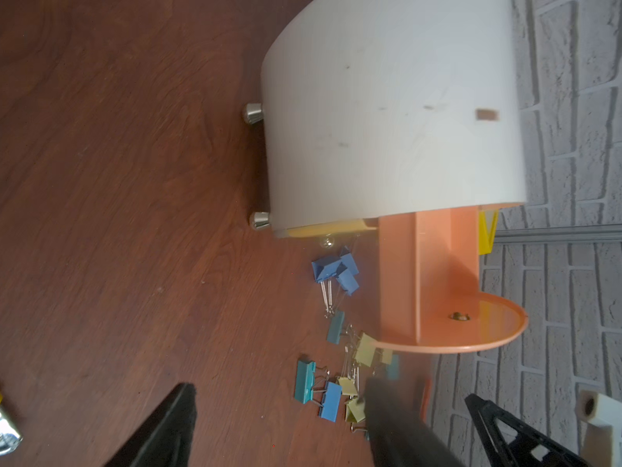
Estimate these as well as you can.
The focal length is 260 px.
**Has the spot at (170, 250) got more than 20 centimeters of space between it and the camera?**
yes

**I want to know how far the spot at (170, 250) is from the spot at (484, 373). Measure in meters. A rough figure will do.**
0.86 meters

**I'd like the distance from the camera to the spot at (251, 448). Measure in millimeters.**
318 millimeters

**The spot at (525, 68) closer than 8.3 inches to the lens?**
no

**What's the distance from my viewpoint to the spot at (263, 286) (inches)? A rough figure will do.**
13 inches

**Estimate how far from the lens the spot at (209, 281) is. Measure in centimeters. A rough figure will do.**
28 centimeters

